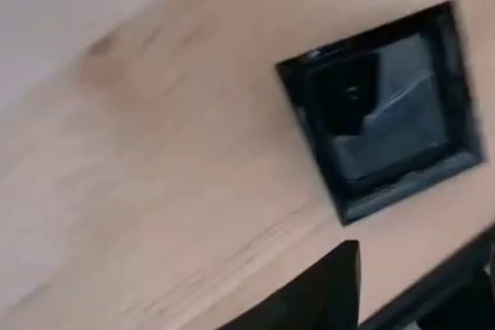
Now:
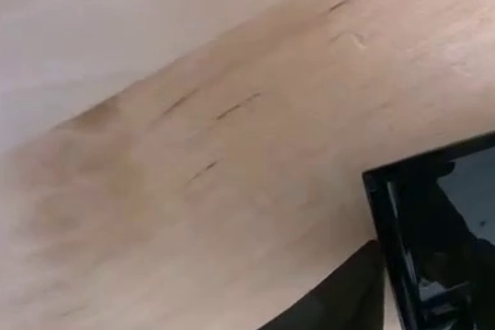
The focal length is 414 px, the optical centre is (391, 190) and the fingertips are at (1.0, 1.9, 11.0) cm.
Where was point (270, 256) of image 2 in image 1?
[232, 148]
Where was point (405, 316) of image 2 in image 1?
[332, 187]
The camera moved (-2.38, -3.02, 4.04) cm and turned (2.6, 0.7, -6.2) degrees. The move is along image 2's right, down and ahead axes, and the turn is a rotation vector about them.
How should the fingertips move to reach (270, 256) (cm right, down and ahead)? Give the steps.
Same point in image 1: (232, 148)
Lens distortion: small
Without the rotation = (232, 148) rotated by (-2.6, -0.7, 6.2) degrees = (231, 150)
Parallax in y = 150 - 256 = -106 px
Pixels from centre = 150 - 190 = -40 px
Depth = (focal length * move down - pixels from centre * move ahead) / parallax = (414 * (-3.02) - (-40) * 4.04) / (-106) = (-1250.28 - (-161.6)) / (-106) = -1088.68 / (-106) = 10.3 cm
Right of the camera = (x - centre x) * depth / focal length = (270 - 391) * 10.3 / 414 = -3.0 cm
Down from the camera = (y - centre y) * depth / focal length = (256 - 190) * 10.3 / 414 = 1.6 cm
Offset = (right, down, depth) - fingertips = (-3.0, 1.6, 10.3) - (1.0, 1.9, 11.0) = (-4.0, -0.3, -0.7) cm
Between the fingers? maybe
